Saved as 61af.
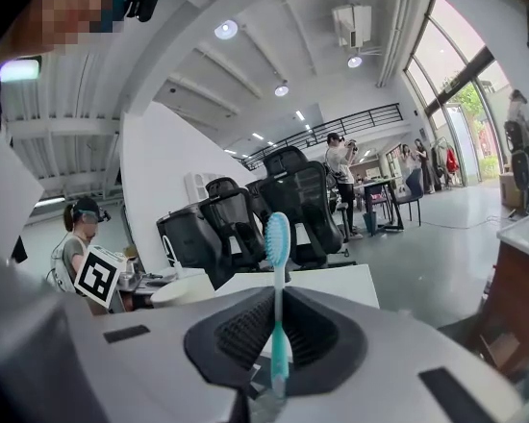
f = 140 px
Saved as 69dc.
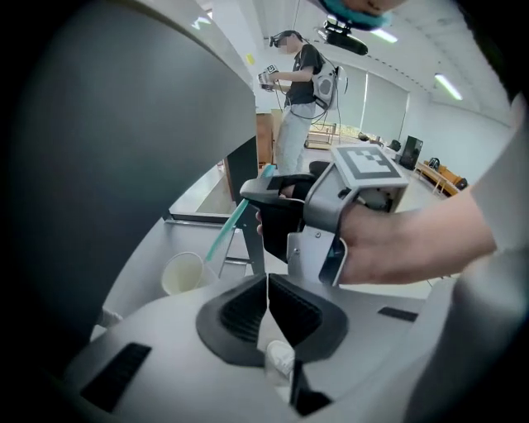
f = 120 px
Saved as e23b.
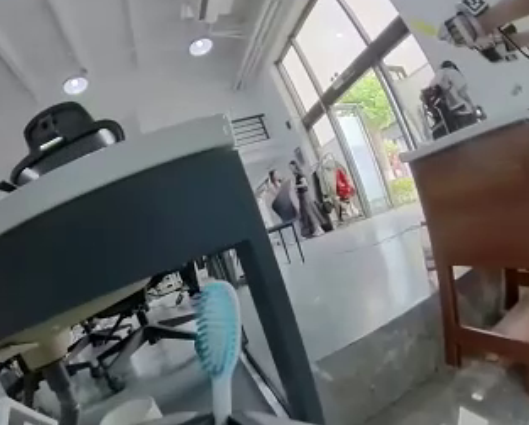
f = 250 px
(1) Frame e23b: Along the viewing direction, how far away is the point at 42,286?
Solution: roughly 0.15 m
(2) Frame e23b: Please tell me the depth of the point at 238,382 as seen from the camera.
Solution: roughly 0.40 m
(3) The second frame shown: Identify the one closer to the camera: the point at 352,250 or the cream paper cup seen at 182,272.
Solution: the point at 352,250
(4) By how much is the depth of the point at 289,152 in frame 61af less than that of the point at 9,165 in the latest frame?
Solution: 3.41 m
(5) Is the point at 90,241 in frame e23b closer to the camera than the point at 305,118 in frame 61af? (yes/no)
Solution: yes
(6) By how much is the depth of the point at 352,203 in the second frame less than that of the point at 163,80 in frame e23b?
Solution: 5.95 m
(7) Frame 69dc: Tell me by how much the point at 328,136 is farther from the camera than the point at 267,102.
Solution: roughly 0.49 m
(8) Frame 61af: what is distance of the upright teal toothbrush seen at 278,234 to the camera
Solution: roughly 0.10 m
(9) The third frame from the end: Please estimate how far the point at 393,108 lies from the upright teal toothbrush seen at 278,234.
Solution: roughly 7.14 m
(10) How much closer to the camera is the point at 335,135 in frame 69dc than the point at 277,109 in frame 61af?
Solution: 2.41 m
